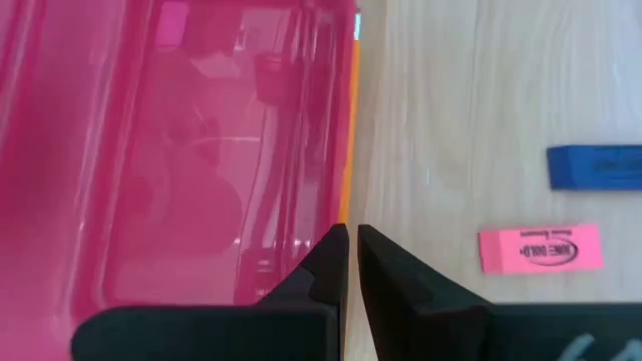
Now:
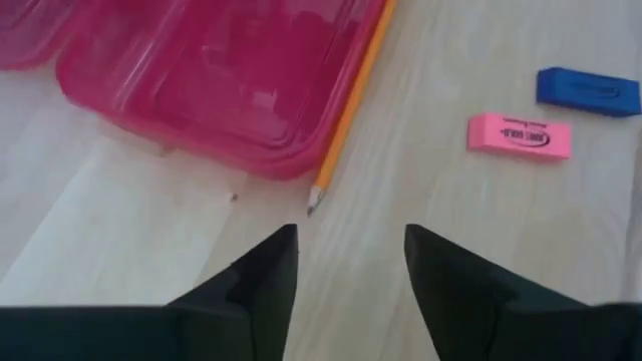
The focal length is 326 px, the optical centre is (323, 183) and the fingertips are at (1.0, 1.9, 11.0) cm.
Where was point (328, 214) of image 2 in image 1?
out of view
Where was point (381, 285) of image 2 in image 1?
out of view
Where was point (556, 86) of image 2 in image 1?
[572, 172]
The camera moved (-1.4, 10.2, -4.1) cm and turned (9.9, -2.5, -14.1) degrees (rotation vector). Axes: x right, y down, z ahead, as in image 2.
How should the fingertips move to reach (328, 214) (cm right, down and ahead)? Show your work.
Match in image 1: out of view, so can't triangulate
Estimated depth ≈ 16.5 cm
Right of the camera = (x - centre x) · depth / focal length = (328 - 323) · 16.5 / 326 = 0.3 cm
Down from the camera = (y - centre y) · depth / focal length = (214 - 183) · 16.5 / 326 = 1.6 cm
Offset = (right, down, depth) - fingertips = (0.3, 1.6, 16.5) - (1.0, 1.9, 11.0) = (-0.7, -0.3, 5.5) cm
Between the fingers? no
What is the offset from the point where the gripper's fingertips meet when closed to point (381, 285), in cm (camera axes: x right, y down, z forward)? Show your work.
Match in image 1: out of view, so can't triangulate
Estimated depth ≈ 15.3 cm
Right of the camera = (x - centre x) · depth / focal length = (381 - 323) · 15.3 / 326 = 2.7 cm
Down from the camera = (y - centre y) · depth / focal length = (285 - 183) · 15.3 / 326 = 4.8 cm
Offset = (right, down, depth) - fingertips = (2.7, 4.8, 15.3) - (1.0, 1.9, 11.0) = (1.7, 2.9, 4.3) cm
Between the fingers? no
